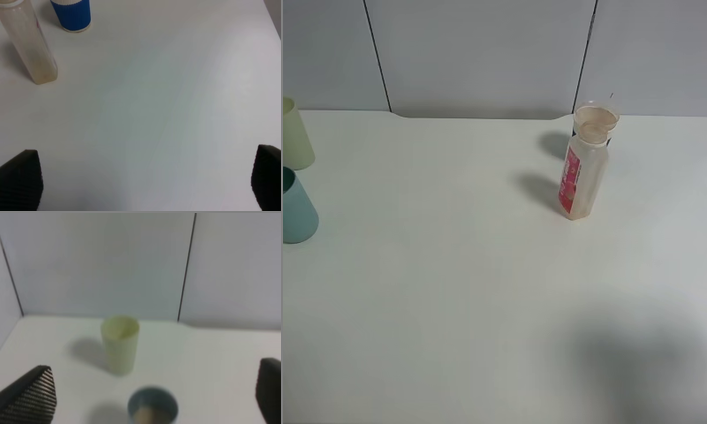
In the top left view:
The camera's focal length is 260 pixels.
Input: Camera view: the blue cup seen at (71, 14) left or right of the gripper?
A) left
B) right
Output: A
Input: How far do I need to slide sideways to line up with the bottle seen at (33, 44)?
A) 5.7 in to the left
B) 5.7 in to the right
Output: A
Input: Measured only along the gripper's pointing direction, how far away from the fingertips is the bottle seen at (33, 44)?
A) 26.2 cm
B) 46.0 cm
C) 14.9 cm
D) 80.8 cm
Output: A
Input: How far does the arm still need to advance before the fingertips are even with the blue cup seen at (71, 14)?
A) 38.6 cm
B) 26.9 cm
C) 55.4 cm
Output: A
